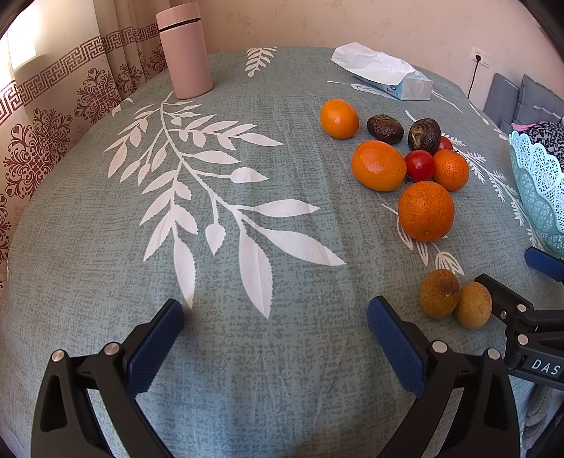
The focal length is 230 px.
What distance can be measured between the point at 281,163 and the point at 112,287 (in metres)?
0.16

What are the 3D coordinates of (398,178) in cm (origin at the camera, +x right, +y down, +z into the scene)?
(8.3, -3.6, 14.3)

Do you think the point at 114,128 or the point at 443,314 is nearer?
the point at 443,314

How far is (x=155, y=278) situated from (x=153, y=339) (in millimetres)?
55

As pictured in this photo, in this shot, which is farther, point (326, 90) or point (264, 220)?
point (326, 90)

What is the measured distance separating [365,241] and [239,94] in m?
0.26

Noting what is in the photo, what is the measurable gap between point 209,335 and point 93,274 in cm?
10.3

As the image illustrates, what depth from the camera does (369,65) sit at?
262mm

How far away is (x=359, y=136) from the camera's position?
204 millimetres

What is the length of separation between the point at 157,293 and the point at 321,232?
0.11 meters

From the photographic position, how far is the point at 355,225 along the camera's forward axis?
0.14m

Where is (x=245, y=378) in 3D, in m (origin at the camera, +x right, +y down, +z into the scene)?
(-0.016, 0.070, 0.087)

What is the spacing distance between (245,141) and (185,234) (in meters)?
0.11

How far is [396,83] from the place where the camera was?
0.24 m

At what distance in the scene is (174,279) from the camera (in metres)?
0.12

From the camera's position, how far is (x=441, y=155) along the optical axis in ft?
0.50

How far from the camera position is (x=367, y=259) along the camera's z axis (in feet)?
0.42

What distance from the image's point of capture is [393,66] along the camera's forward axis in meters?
0.24

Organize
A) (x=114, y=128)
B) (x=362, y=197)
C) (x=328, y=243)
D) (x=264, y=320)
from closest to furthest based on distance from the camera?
(x=264, y=320)
(x=328, y=243)
(x=362, y=197)
(x=114, y=128)

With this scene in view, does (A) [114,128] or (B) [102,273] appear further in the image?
(A) [114,128]

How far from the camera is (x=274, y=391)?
3.31 inches

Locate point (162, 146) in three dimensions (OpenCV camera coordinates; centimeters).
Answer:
(-12.5, -8.8, 20.2)

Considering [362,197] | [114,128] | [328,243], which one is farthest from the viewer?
[114,128]
